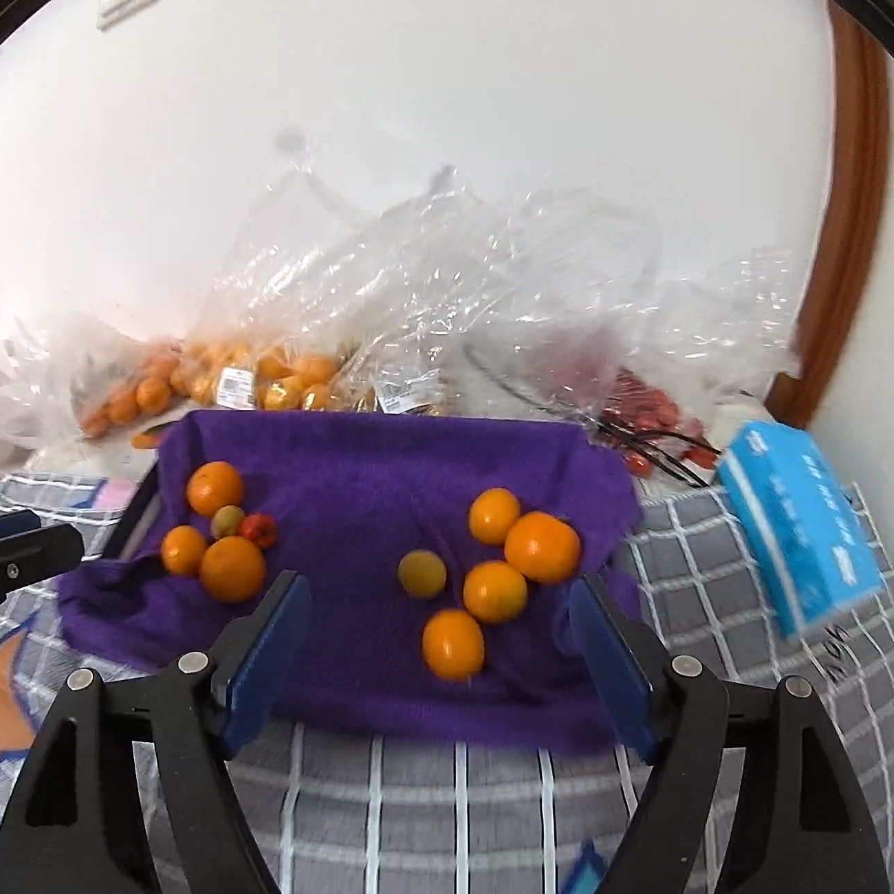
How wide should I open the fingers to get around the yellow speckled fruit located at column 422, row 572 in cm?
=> Around 2.7 cm.
